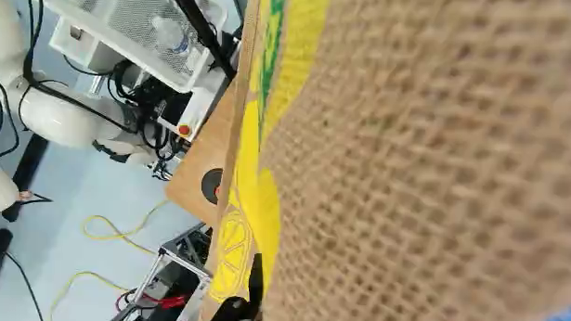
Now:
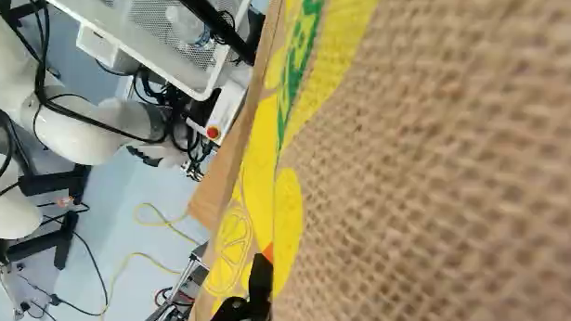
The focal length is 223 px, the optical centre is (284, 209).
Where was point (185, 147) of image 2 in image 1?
[153, 145]
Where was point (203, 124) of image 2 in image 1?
[175, 123]
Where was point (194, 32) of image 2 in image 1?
[174, 40]
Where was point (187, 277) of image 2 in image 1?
[152, 278]
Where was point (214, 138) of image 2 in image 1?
[186, 135]
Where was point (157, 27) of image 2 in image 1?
[137, 33]
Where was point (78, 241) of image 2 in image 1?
[10, 264]
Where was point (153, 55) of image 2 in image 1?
[137, 54]
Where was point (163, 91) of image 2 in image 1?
[132, 94]
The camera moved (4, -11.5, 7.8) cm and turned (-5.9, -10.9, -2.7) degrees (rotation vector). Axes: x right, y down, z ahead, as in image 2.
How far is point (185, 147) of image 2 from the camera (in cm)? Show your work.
Match in image 1: (153, 145)
Lens distortion: small
Corrected for the turn = (153, 145) rotated by (5.9, 10.9, 2.7) degrees = (205, 121)
Disparity in y = 121 - 147 = -26 px
Pixels from centre = 121 - 209 = -88 px
Depth = (focal length × move down - pixels from centre × move ahead) / disparity = (223 × (-11.5) - (-88) × 7.8) / (-26) = (-2564.5 - (-686.4)) / (-26) = -1878.1 / (-26) = 72.2 cm
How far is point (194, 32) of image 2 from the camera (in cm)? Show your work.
Match in image 1: (174, 40)
Lens distortion: small
Corrected for the turn = (174, 40) rotated by (5.9, 10.9, 2.7) degrees = (224, 11)
Disparity in x = 224 - 194 = 30 px
Pixels from centre = 224 - 284 = -60 px
Depth = (focal length × move right - pixels from centre × move ahead) / disparity = (223 × 4 - (-60) × 7.8) / 30 = (892 - (-468)) / 30 = 1360 / 30 = 45.3 cm
